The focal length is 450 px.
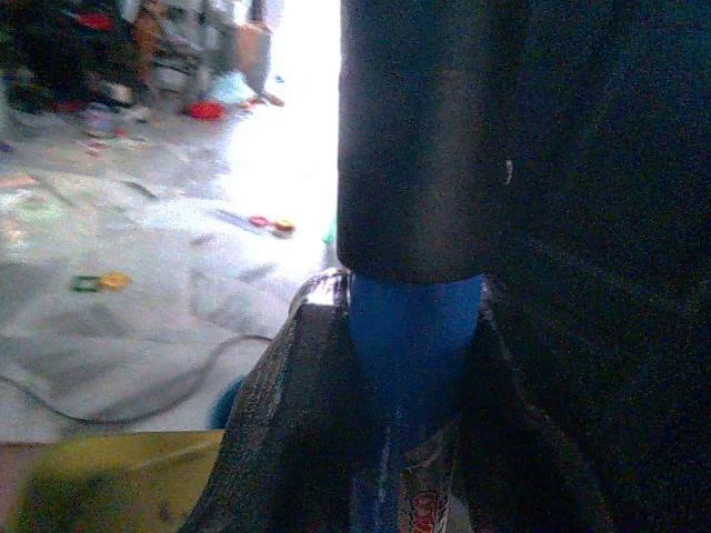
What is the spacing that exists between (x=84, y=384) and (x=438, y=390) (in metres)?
1.182

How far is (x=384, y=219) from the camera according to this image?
0.061 m

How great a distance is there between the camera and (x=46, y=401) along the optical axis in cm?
97.9

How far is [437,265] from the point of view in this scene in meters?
0.062

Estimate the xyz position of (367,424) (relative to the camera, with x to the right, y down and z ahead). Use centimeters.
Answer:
(0.2, 2.6, 7.3)

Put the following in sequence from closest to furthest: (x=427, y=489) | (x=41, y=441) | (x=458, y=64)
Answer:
(x=458, y=64) < (x=427, y=489) < (x=41, y=441)

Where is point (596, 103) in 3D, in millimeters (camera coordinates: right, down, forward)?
(323, -214, 609)

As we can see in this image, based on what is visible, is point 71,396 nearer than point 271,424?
No

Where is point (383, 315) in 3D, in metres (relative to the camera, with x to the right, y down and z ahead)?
(0.004, 0.008, 0.066)

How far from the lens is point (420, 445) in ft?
0.248

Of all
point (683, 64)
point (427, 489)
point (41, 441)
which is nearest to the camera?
point (427, 489)

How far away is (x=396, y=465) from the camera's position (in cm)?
7.7

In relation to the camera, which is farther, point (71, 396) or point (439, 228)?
point (71, 396)

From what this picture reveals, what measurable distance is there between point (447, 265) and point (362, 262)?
1.2 centimetres

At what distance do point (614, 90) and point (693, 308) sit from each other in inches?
12.27

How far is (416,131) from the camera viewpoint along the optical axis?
0.188 feet

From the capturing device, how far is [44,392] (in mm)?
997

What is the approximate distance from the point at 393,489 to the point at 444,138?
0.060m

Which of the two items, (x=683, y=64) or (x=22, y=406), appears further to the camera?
(x=22, y=406)

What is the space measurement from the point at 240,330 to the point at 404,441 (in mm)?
1277

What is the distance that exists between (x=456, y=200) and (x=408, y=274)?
1.2cm

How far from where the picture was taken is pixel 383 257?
0.063 metres

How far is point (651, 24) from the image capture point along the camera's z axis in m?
0.552
